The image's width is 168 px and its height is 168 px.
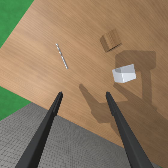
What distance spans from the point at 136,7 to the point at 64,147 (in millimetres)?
696

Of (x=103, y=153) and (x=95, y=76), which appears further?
(x=103, y=153)

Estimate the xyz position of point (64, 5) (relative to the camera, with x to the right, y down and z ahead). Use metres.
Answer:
(-0.048, -0.192, 0.168)

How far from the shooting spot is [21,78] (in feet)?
0.540

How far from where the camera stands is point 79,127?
0.690 meters

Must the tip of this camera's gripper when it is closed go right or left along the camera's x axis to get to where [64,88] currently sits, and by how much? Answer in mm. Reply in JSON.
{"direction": "left", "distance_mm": 52}

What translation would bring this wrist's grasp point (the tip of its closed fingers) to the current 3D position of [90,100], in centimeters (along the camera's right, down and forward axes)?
(2.0, 3.2, 8.0)

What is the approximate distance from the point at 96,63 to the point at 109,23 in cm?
11.7

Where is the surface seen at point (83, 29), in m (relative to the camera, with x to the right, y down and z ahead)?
(-0.003, -0.143, 0.181)

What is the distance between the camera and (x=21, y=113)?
44.7 cm

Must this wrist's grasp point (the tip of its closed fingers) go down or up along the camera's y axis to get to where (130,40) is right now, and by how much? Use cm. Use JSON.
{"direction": "up", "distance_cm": 14.8}

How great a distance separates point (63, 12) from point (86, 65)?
5.39 inches

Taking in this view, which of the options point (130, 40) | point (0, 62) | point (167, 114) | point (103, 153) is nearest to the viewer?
point (0, 62)

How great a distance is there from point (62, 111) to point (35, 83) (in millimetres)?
99

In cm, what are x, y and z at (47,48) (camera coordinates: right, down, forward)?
(-9.0, -8.6, 16.9)

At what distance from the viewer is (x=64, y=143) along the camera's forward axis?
1.438 ft

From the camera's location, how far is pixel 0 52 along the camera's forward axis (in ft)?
0.502

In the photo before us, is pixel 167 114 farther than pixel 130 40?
Yes

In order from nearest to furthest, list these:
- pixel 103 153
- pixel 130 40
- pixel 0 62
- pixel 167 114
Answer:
1. pixel 0 62
2. pixel 130 40
3. pixel 167 114
4. pixel 103 153

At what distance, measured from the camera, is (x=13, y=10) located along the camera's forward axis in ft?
2.626

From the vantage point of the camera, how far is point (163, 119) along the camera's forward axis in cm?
26.0

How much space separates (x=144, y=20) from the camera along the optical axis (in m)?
0.211

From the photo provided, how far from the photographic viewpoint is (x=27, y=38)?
0.525 ft

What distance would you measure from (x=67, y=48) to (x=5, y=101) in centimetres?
120.4

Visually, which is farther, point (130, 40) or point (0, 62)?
point (130, 40)

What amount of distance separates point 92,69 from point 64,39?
0.105 metres

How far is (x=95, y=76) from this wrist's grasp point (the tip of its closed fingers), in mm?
92
